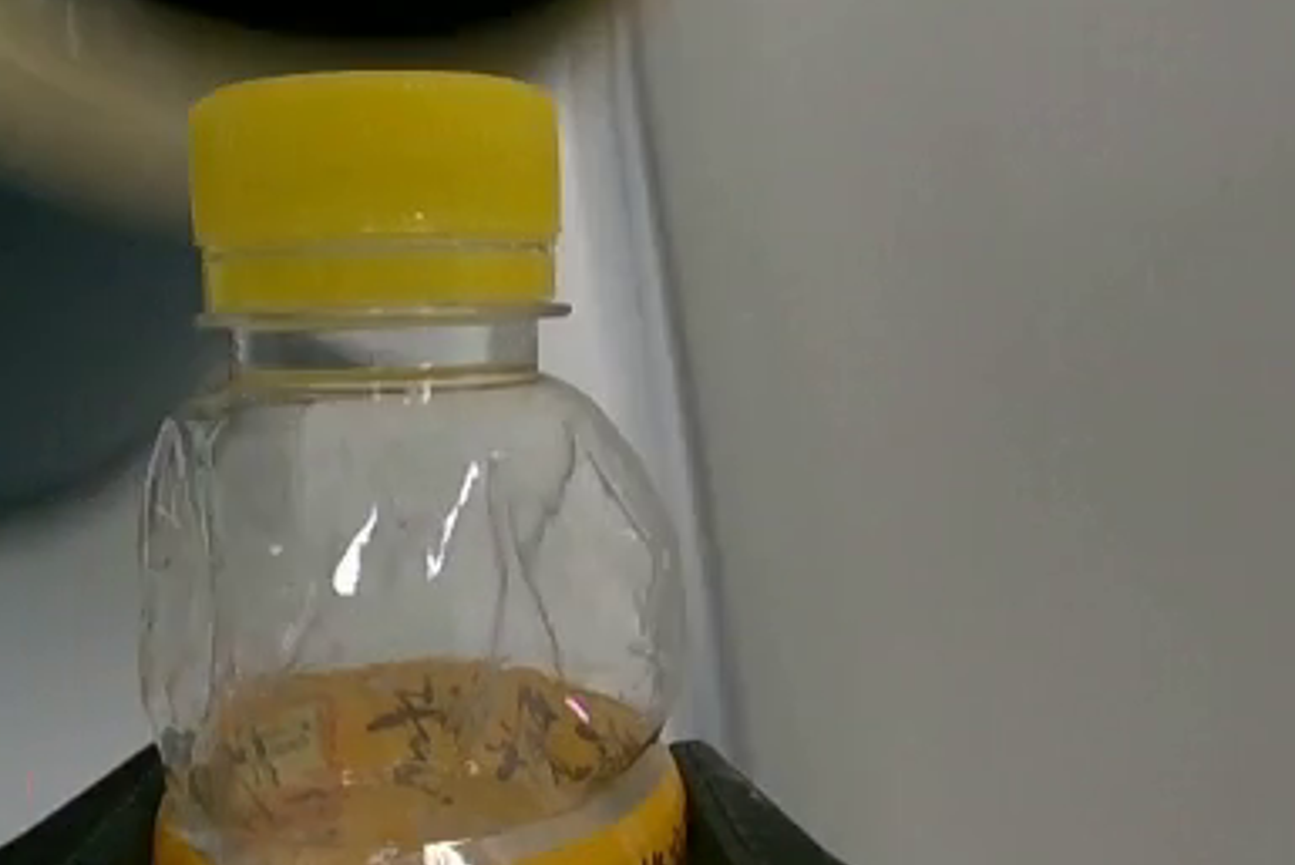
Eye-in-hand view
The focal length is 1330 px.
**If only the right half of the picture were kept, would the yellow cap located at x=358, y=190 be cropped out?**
Yes

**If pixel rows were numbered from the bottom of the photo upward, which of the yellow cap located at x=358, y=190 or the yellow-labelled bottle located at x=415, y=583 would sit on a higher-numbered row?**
The yellow cap

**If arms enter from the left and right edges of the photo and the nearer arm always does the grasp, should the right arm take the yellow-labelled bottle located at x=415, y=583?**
No

